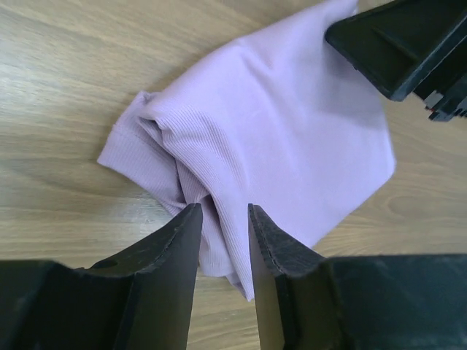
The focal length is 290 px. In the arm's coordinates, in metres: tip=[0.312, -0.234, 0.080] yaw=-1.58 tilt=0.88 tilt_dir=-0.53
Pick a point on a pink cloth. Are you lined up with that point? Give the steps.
Pink cloth: pixel (273, 124)
Where the gripper would land, going straight down: (189, 194)
Offset right in the picture ≈ 0.071 m
Offset up in the picture ≈ 0.047 m
Picture right, in the arm's axes = (cos(yaw), sin(yaw)) = (cos(-1.58), sin(-1.58)) = (-0.009, -1.000)
Picture up, in the arm's axes = (-sin(yaw), cos(yaw)) = (1.000, -0.009)
Move = offset right · picture right + offset up · picture up = 0.071 · (-0.009, -1.000) + 0.047 · (1.000, -0.009) = (0.046, -0.071) m
Goal = tip + move = (0.312, -0.234) + (0.046, -0.071) = (0.358, -0.305) m
Length of the move = √(0.046² + (-0.071)²) = 0.085 m
Lined up (within 0.02 m)? 0.085 ≥ 0.02, so no
